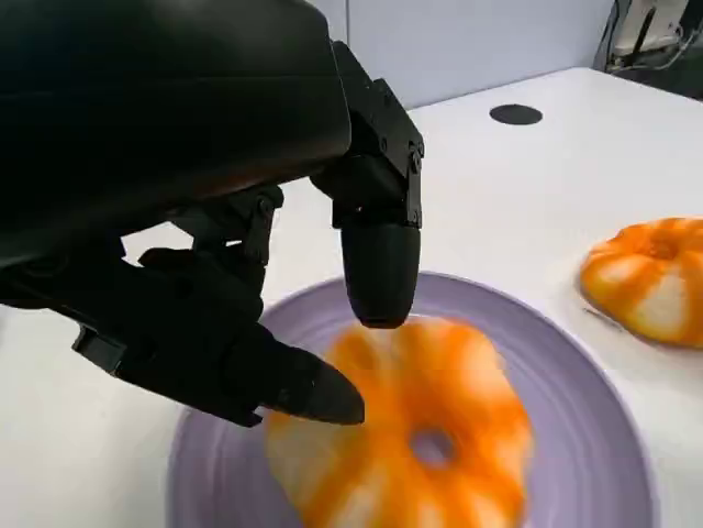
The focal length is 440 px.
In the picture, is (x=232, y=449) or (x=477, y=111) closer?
(x=232, y=449)

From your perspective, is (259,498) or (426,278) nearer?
(259,498)

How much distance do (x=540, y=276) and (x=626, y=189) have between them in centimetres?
13.7

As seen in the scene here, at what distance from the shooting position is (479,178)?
14.71 inches

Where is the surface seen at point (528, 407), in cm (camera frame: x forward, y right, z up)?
(20.9, 8.3, -6.9)

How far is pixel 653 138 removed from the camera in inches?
16.02

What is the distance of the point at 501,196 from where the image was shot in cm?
35.2

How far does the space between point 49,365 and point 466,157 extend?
1.170 ft

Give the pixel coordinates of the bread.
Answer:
[417,451]

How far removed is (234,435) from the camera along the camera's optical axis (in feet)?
0.682

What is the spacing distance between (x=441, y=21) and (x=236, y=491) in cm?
44.6

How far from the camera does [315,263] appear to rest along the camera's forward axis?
1.006 feet

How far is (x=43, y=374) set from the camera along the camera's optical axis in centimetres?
25.0

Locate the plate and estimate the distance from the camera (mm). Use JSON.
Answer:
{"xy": [593, 396], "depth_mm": 196}

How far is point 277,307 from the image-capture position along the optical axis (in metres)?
0.243

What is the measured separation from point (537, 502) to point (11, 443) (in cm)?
25.6

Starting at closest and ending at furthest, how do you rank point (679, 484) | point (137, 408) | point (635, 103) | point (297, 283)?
point (679, 484) < point (137, 408) < point (297, 283) < point (635, 103)

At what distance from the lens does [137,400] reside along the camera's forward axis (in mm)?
233

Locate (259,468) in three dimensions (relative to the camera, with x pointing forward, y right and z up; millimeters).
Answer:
(197, -45, -93)
